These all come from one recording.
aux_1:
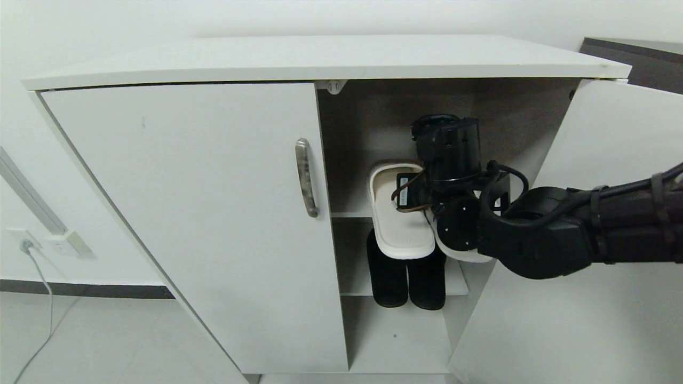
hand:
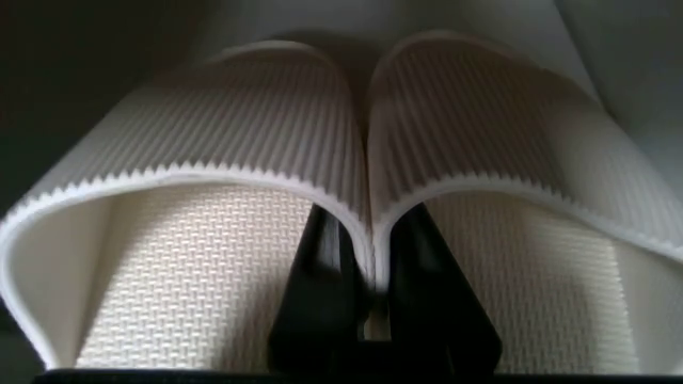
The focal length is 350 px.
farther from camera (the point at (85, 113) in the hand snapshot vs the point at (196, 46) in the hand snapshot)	The point at (196, 46) in the hand snapshot.
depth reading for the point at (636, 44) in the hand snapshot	16.3 centimeters.
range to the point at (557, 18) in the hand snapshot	22.5 centimeters.
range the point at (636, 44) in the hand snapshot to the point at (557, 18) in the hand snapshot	7.6 centimeters.
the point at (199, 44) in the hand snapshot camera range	22.2 centimeters.
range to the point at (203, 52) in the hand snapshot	22.0 centimeters.
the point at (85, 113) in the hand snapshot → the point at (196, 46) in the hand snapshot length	7.5 centimeters.
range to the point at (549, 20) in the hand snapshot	22.5 centimeters.
